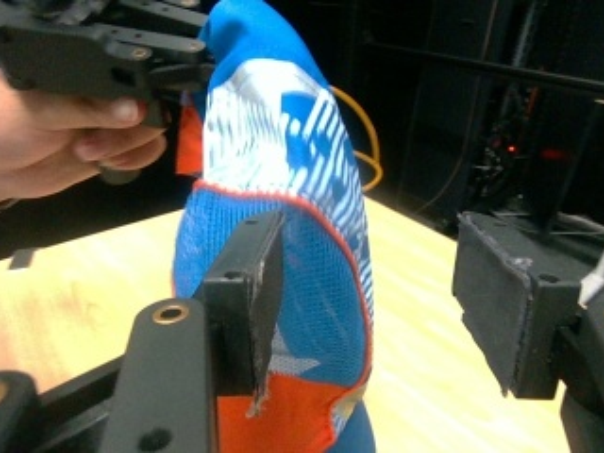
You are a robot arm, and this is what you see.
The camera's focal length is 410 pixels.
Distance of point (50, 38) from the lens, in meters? Looks like 0.162 m.
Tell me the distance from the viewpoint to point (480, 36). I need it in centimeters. Estimated at 135.9 cm.
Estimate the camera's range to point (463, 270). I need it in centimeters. I'd estimate 9.7 cm.
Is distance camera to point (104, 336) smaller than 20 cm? No
